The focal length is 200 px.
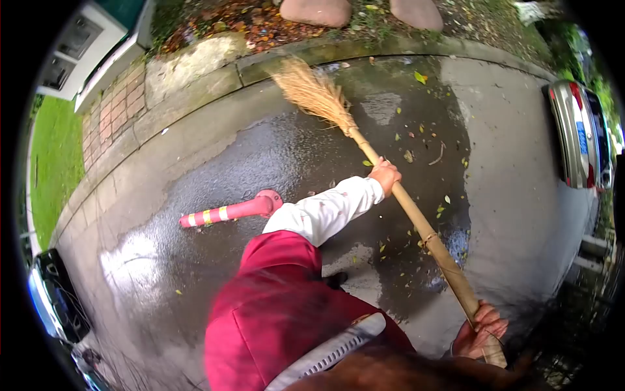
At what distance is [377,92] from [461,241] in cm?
140.1

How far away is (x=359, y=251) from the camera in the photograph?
132.5 cm

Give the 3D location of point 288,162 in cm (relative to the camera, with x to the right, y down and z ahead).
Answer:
(-22.0, -22.8, 122.3)

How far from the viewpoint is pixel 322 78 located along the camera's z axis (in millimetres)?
1093

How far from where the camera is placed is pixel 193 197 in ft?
3.927

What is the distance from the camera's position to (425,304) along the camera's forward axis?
4.861ft

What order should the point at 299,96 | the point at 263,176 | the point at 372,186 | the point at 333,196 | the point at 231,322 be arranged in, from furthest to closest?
the point at 263,176, the point at 299,96, the point at 372,186, the point at 333,196, the point at 231,322

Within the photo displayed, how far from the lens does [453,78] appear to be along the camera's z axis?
1.279m

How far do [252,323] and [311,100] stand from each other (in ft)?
3.648

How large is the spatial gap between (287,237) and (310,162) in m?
0.993

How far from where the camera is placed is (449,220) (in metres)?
1.402

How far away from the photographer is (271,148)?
3.988ft

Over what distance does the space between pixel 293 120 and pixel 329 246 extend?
2.878ft

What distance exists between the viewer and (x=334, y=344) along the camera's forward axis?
0.157 metres

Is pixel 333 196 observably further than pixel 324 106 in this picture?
No

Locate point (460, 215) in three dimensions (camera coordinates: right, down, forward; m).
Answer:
(1.170, 0.137, 1.417)

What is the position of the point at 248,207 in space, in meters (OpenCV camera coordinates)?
(-0.445, 0.047, 1.141)

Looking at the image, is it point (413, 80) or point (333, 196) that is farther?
point (413, 80)

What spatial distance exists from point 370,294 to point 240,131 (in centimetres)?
147.0

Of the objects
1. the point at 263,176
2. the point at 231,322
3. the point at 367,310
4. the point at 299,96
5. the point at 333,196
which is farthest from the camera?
the point at 263,176

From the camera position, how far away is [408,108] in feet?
4.189

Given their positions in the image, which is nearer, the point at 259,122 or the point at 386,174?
the point at 386,174

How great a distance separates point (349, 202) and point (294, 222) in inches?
5.77
